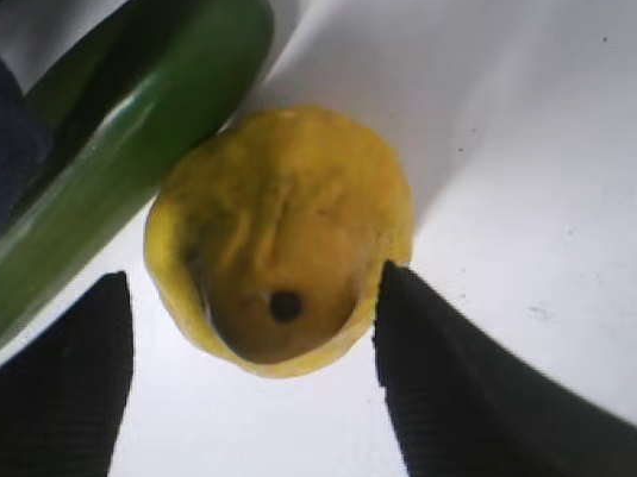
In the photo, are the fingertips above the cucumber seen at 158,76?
No
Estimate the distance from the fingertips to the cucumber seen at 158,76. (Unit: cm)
Approx. 6.3 cm
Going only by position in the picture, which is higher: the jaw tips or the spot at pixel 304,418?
The jaw tips
